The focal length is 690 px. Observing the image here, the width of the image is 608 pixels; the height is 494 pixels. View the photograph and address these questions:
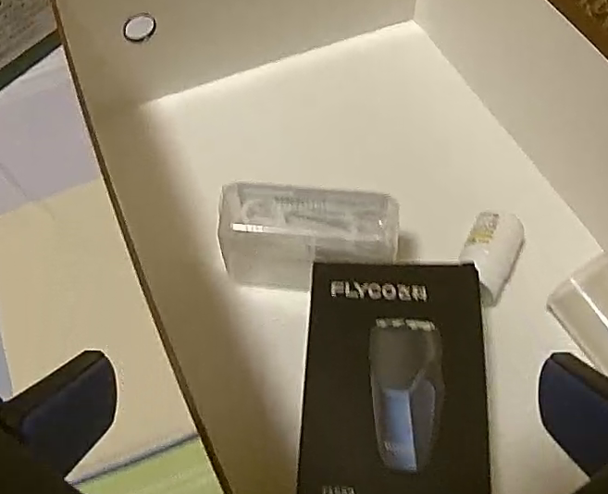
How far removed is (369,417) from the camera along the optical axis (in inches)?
11.01

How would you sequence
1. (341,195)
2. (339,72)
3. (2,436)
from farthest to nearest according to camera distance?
1. (339,72)
2. (341,195)
3. (2,436)

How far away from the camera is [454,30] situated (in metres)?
0.435

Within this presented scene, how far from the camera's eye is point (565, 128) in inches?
14.41

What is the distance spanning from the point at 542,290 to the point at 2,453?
0.328m

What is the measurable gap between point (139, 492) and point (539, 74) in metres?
0.308

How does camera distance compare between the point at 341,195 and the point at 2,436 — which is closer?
the point at 2,436

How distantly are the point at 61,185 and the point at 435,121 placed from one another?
237mm

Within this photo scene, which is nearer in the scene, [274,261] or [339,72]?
[274,261]

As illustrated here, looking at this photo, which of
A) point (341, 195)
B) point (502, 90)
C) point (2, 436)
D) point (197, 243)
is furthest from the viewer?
point (502, 90)

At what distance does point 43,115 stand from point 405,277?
272mm

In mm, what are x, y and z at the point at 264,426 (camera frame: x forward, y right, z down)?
(323, -19, 86)

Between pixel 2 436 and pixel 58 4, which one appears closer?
pixel 2 436

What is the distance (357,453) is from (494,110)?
254 millimetres

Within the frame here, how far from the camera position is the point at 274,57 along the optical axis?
450 mm

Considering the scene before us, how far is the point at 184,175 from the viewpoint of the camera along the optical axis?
0.404 m

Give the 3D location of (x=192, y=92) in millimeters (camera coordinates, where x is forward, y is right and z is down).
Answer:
(441, -74, -101)

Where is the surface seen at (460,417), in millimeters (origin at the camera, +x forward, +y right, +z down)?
(280, 65, 72)

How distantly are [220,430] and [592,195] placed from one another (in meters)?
0.236

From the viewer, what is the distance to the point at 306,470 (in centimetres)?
26.7

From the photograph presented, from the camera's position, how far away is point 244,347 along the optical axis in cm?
34.5

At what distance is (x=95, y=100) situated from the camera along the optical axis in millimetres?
413

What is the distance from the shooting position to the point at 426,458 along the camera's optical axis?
0.270m
